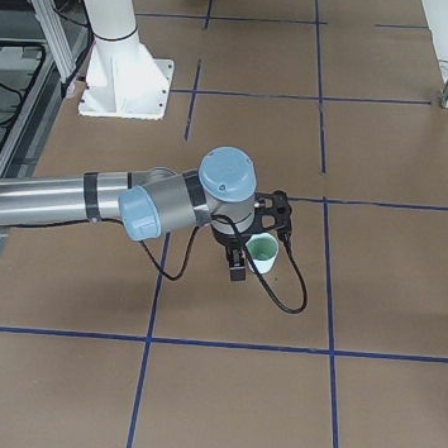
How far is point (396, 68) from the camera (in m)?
1.555
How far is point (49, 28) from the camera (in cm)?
129.0
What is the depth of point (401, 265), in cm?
113.2
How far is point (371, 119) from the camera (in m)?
1.418
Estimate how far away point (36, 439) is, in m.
0.911
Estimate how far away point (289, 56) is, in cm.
158.8
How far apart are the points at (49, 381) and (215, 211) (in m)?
0.599
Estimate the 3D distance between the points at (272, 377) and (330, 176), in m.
0.574
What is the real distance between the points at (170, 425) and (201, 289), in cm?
29.8
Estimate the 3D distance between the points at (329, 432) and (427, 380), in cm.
23.8
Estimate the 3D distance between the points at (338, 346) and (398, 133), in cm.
69.2
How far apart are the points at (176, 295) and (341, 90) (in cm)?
85.1
